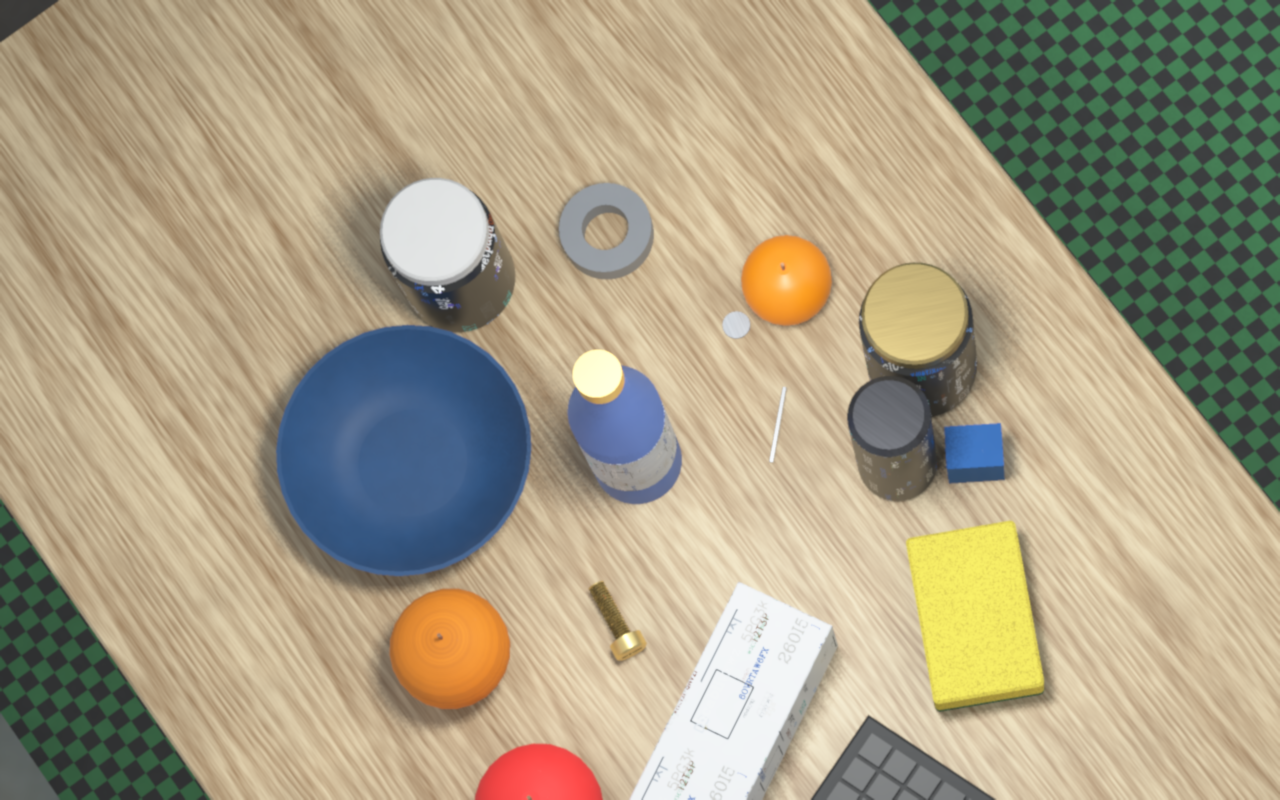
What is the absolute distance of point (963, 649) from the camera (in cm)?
255.2

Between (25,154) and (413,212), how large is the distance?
1.088 ft

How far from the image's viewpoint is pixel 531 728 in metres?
2.604

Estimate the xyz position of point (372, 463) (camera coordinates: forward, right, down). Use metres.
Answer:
(2.656, -0.180, 0.043)

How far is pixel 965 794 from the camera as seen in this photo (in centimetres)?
254.8

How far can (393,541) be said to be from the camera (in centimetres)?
263.4

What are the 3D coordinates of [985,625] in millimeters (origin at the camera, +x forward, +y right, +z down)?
(2555, 224, 146)

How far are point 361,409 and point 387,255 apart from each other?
141mm

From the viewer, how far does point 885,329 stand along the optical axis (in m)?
2.504

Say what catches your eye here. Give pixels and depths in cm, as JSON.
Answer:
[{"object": "bowl", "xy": [403, 450], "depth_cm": 265.6}]

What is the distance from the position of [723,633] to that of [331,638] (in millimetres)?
278

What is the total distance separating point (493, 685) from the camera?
2.572m

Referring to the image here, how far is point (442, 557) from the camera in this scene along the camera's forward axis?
260.8 cm

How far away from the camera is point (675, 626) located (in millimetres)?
2610

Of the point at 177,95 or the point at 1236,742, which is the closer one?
the point at 1236,742

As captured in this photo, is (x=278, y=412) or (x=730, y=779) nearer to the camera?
(x=730, y=779)

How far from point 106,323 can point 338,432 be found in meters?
0.185
